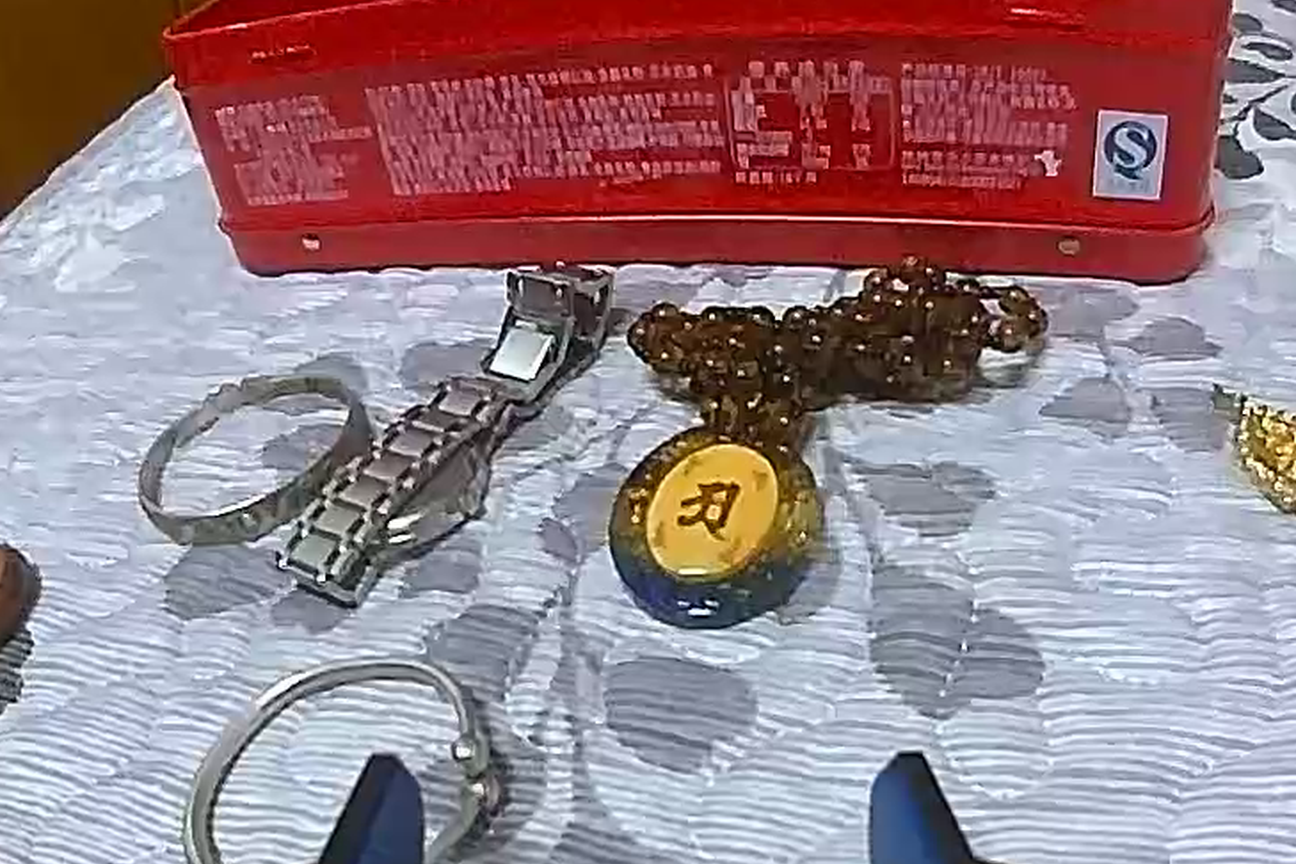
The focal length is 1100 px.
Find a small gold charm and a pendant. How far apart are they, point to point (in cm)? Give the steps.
Small gold charm: pixel (1291, 454), depth ≈ 16.8 cm
Pendant: pixel (719, 527), depth ≈ 17.3 cm
Gap across the image ≈ 10.2 cm
Depth gap = 17.3 - 16.8 = 0.5 cm
Distance = √(gap across the image² + depth gap²) = √(10.2² + 0.5²) = 10.2 cm
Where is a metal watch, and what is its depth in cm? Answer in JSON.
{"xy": [393, 502], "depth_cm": 18.6}
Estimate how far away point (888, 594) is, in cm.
16.6
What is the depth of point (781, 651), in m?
0.162
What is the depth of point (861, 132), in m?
0.210
